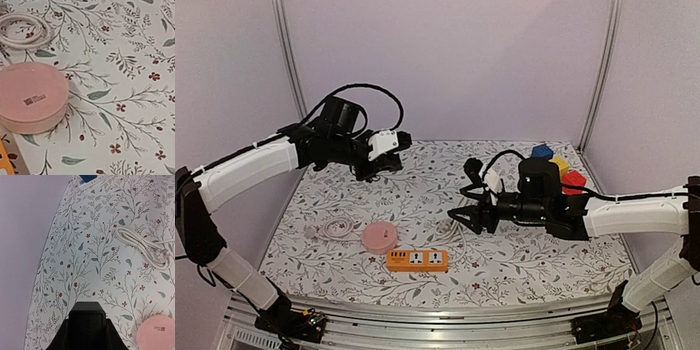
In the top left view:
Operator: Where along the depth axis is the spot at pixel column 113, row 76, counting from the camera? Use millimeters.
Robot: 425 millimeters
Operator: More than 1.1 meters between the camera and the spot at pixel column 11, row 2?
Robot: no
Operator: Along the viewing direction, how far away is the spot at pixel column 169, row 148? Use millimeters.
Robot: 351 millimeters
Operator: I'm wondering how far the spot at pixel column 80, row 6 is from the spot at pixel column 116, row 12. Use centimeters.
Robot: 7.0 centimeters
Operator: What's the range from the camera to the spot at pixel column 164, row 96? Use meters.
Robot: 0.405 meters
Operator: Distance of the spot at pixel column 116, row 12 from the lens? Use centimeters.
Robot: 53.2 centimeters
